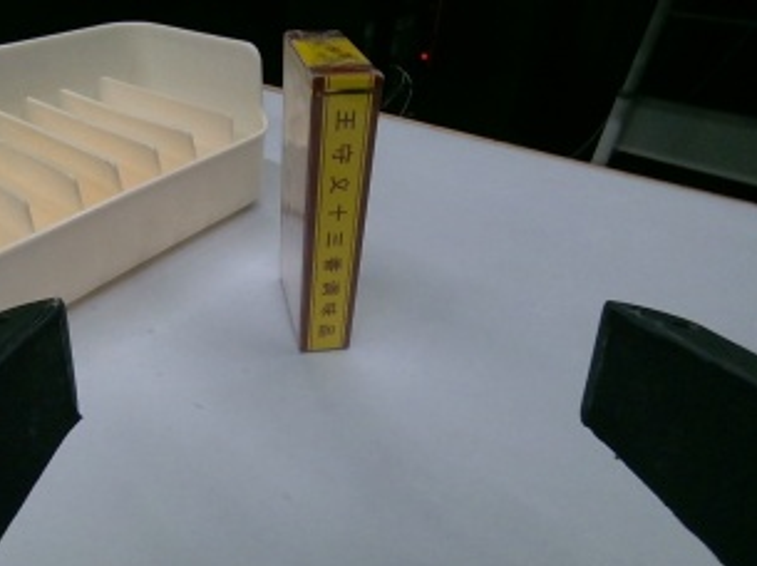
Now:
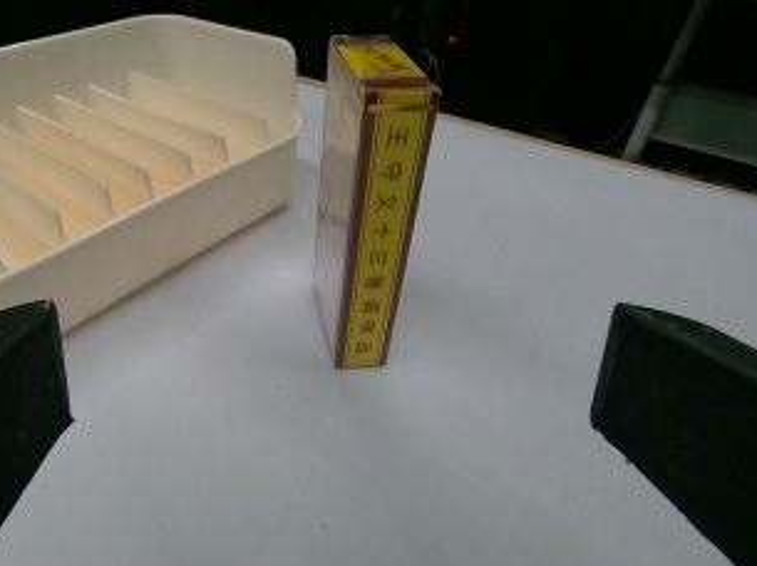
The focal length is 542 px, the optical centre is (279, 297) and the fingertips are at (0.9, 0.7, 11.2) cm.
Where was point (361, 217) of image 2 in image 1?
[315, 199]
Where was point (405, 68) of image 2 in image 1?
[352, 57]
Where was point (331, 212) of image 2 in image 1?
[292, 203]
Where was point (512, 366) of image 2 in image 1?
[472, 348]
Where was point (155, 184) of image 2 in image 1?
[123, 179]
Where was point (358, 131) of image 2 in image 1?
[308, 116]
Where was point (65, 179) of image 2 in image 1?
[35, 174]
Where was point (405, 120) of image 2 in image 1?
[351, 103]
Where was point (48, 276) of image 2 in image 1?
[18, 265]
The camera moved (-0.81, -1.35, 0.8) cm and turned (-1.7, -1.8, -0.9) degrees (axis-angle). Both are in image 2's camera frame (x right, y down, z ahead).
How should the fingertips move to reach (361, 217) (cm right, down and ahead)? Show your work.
Same point in image 1: (315, 199)
Lens distortion: small
Without the rotation = (315, 199) rotated by (1.7, 1.8, 0.9) degrees = (334, 183)
Parallax in y = 183 − 217 = -34 px
Pixels from centre = 183 − 297 = -114 px
Depth = (focal length × move down − pixels from centre × move ahead) ÷ parallax = (542 × (-1.35) − (-114) × 0.8) ÷ (-34) = (-731.7 − (-91.2)) ÷ (-34) = -640.5 ÷ (-34) = 18.8 cm
Right of the camera = (x − centre x) × depth ÷ focal length = (361 − 279) × 18.8 ÷ 542 = 2.8 cm
Down from the camera = (y − centre y) × depth ÷ focal length = (217 − 297) × 18.8 ÷ 542 = -2.8 cm
Offset = (right, down, depth) − fingertips = (2.8, -2.8, 18.8) − (0.9, 0.7, 11.2) = (1.9, -3.5, 7.6) cm
Would the fingertips close on that exact spot? no
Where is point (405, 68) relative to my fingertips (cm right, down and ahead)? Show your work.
Same point in image 1: (352, 57)
Lens distortion: small
Without the rotation = (352, 57) rotated by (1.7, 1.8, 0.9) degrees = (375, 38)
Parallax in x = 375 − 405 = -30 px
Pixels from centre = 375 − 279 = 96 px
Depth = (focal length × move right − pixels from centre × move ahead) ÷ parallax = (542 × (-0.81) − 96 × 0.8) ÷ (-30) = (-439.02 − 76.8) ÷ (-30) = -515.82 ÷ (-30) = 17.2 cm
Right of the camera = (x − centre x) × depth ÷ focal length = (405 − 279) × 17.2 ÷ 542 = 4.0 cm
Down from the camera = (y − centre y) × depth ÷ focal length = (68 − 297) × 17.2 ÷ 542 = -7.3 cm
Offset = (right, down, depth) − fingertips = (4.0, -7.3, 17.2) − (0.9, 0.7, 11.2) = (3.1, -8.0, 6.0) cm
Would the fingertips close on that exact spot? no
